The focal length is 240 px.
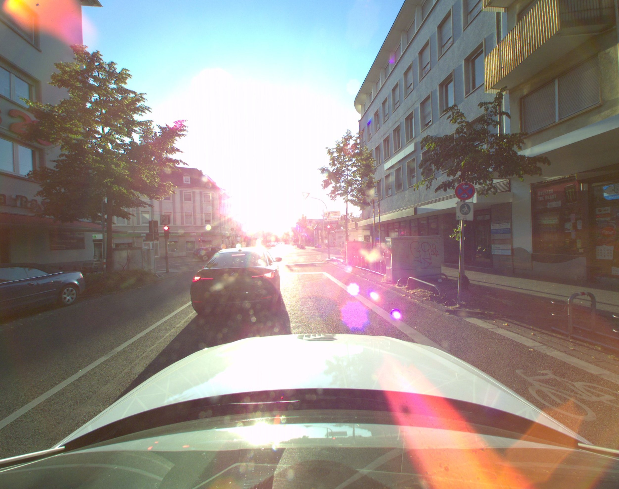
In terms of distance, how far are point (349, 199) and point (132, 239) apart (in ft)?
114

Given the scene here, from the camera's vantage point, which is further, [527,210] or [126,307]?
[527,210]

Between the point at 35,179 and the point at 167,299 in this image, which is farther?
the point at 35,179

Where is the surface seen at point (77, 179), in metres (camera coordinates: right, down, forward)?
(-8.90, -2.47, 9.38)

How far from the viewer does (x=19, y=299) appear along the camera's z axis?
19.2 ft

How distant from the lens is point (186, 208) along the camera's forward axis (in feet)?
129

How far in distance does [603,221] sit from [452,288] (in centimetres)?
473

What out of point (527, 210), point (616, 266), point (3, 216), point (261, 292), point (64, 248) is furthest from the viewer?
point (64, 248)

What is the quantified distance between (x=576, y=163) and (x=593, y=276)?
334cm

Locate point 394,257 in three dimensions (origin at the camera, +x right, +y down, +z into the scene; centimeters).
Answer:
(313, 47, 879)

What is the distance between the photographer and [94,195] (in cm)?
1049

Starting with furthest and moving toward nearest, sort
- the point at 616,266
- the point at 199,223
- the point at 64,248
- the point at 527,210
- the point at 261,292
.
the point at 199,223 > the point at 64,248 > the point at 527,210 > the point at 616,266 > the point at 261,292

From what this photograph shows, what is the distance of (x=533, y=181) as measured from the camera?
8.40 metres

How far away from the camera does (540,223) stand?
8.19m

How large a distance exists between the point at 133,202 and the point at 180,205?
3011cm

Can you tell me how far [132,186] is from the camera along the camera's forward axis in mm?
9970

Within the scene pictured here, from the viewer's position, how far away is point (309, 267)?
1480 centimetres

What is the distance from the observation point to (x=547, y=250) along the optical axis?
8023mm

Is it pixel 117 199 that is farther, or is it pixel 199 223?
pixel 199 223

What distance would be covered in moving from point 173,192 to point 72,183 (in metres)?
3.58

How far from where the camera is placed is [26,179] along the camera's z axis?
418 inches

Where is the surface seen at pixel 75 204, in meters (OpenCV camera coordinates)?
(-9.36, -1.57, 9.81)

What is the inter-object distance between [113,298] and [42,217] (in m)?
5.20
